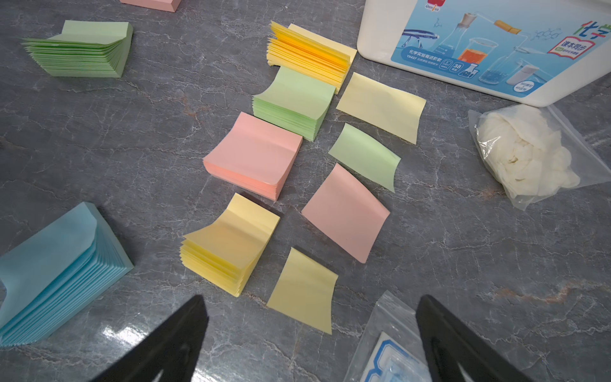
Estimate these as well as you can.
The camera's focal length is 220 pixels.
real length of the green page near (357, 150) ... 3 inches
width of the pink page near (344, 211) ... 3 inches
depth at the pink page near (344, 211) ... 9 inches
